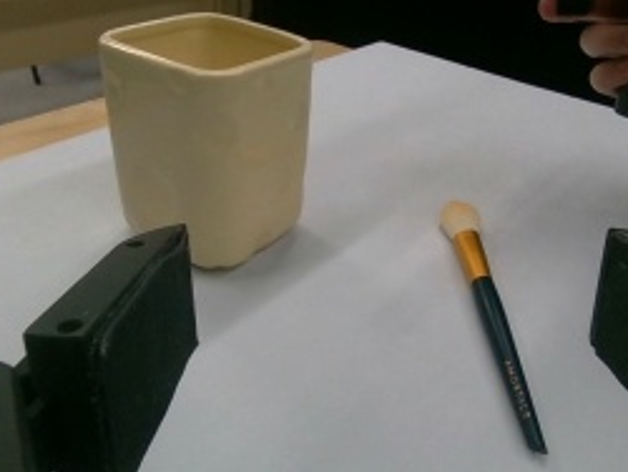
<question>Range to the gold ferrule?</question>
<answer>326 millimetres.</answer>
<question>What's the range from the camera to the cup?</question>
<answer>251 millimetres.</answer>
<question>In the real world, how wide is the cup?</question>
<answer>97 millimetres.</answer>
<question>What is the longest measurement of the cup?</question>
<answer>141 millimetres.</answer>
